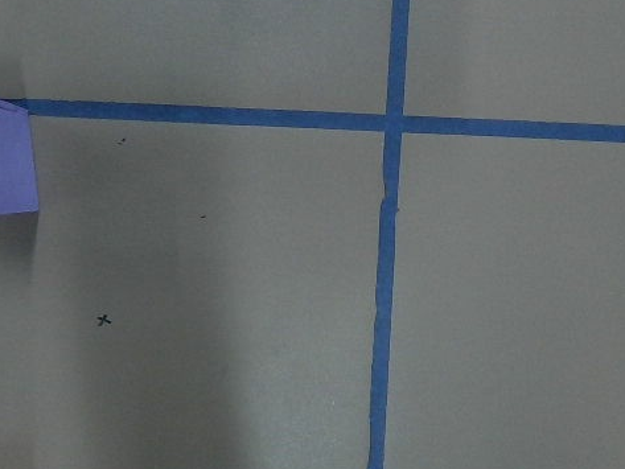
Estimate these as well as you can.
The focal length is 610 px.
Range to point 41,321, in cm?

36.4 cm.

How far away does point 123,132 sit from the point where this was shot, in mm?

356 mm.

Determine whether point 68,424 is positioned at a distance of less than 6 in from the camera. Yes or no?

No.

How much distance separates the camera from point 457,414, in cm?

38.0 cm.

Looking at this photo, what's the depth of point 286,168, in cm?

36.2 cm.

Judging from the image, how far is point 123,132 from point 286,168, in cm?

9.8 cm.

